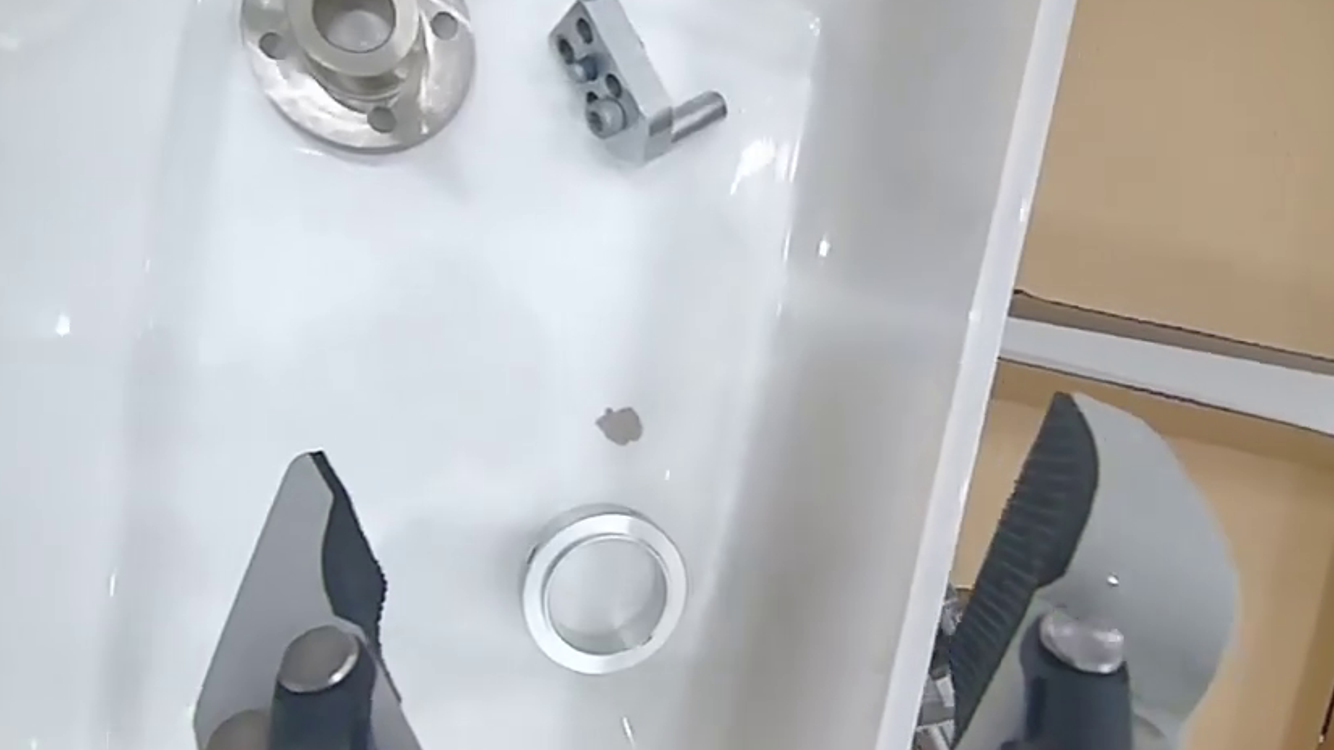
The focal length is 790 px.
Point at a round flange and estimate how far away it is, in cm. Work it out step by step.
Position in the image: (358, 36)
Edges: (243, 36), (472, 36)
Apparent size = 472 - 243 = 229 px
Physical size ≈ 5.5 cm
Distance from the camera = focal length × physical size / apparent size = 790 × 5.5 / 229 = 19.0 cm
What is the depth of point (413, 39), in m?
0.200
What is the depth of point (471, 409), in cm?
22.7
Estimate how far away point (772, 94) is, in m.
0.243
